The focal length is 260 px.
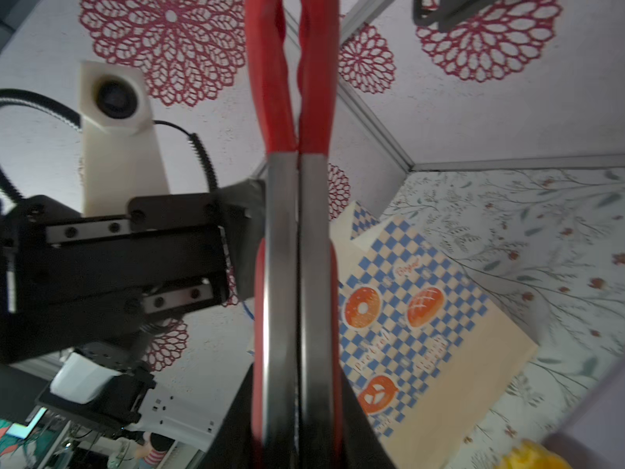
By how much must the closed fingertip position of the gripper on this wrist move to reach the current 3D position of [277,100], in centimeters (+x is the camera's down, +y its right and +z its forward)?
(-8.2, -0.2, -2.7)

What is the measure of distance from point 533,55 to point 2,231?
616mm

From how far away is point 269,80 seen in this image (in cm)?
6.8

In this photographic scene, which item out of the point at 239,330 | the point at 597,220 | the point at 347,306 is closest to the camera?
the point at 347,306

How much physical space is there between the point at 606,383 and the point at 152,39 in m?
0.957

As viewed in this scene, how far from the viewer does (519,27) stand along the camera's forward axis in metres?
0.394

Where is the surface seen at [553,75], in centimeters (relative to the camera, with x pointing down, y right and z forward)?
(-23.0, 36.9, 42.2)

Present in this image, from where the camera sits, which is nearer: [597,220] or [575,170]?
[597,220]

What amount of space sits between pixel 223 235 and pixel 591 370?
1.444 feet

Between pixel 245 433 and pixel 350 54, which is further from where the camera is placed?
pixel 350 54

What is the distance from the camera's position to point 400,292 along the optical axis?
311 mm

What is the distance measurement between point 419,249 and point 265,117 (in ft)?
0.906

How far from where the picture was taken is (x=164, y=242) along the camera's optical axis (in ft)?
0.486

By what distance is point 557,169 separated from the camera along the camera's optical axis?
495 millimetres

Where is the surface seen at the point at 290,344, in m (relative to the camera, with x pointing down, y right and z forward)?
(0.025, -0.005, 0.064)

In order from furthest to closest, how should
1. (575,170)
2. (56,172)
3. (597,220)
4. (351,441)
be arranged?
1. (56,172)
2. (575,170)
3. (597,220)
4. (351,441)

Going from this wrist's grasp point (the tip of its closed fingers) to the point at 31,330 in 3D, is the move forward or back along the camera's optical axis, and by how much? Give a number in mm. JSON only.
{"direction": "forward", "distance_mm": 18}

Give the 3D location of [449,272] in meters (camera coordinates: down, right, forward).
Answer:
(0.041, 0.159, 0.320)

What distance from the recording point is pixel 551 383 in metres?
0.348

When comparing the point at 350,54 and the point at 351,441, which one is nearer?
the point at 351,441

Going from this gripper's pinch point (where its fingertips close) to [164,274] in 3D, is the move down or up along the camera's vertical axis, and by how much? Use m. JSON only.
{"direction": "up", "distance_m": 0.027}

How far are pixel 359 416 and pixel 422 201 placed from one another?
716 mm

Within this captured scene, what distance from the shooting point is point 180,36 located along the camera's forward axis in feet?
1.997

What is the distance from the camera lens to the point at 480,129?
59.0cm

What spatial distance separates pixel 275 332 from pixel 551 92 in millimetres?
597

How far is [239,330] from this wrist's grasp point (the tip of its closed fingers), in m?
0.786

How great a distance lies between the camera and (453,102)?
1.898 ft
